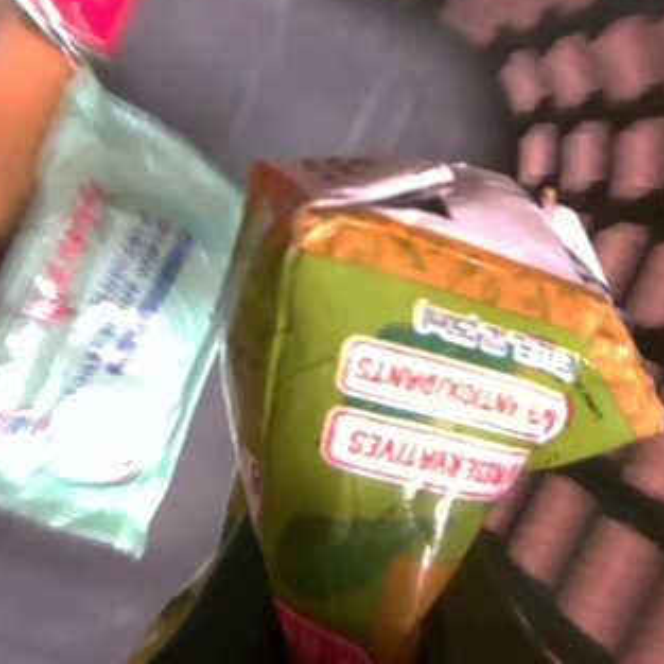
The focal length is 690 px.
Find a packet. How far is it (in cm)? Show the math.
Position in the image: (45, 433)
Opposite edges: (11, 510), (191, 149)
Size in the image = √((191 − 11)² + (510 − 149)²) = 403 px
True size ≈ 13.3 cm
Distance from the camera = focal length × true size / size in the image = 690 × 13.3 / 403 = 22.8 cm
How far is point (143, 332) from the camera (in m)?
0.217
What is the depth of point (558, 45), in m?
0.197
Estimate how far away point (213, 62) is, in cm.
21.8
